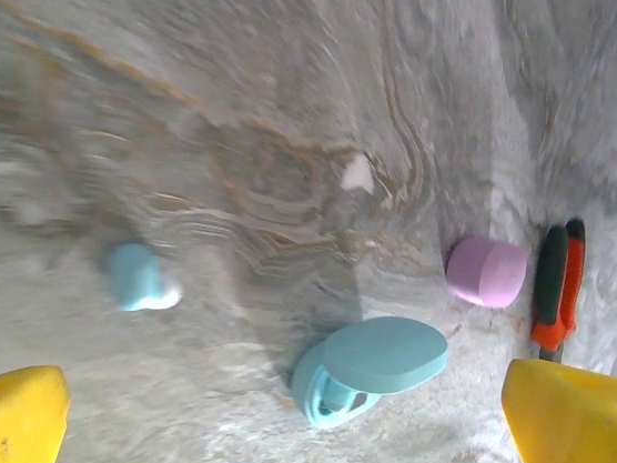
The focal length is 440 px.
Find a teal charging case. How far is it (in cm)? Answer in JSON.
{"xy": [383, 355], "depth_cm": 17.4}
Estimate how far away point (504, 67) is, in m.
0.263
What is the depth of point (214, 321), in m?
0.172
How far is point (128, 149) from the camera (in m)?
0.139
